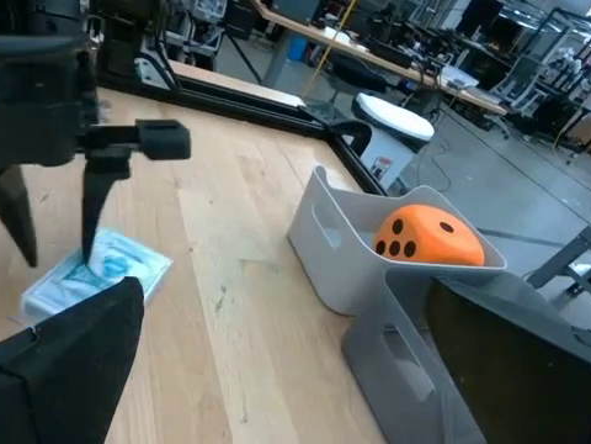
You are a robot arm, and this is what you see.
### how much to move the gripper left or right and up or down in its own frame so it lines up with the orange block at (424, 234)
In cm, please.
16.4 centimetres right; 9.1 centimetres down

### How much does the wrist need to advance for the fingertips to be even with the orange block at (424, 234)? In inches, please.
10.4 inches

